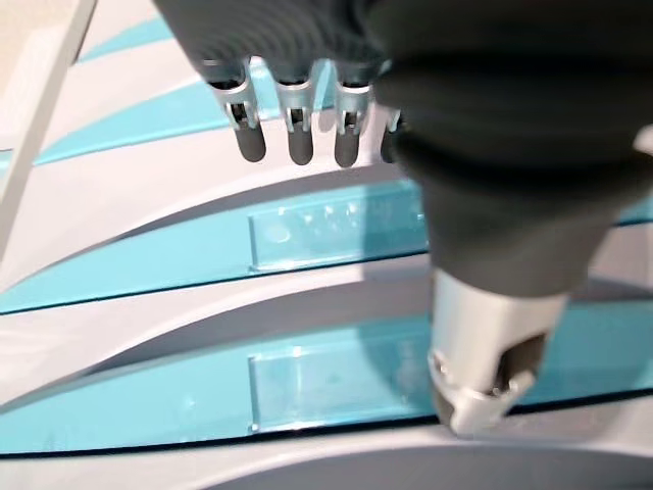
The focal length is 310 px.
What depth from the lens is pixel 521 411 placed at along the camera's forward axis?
14.9cm
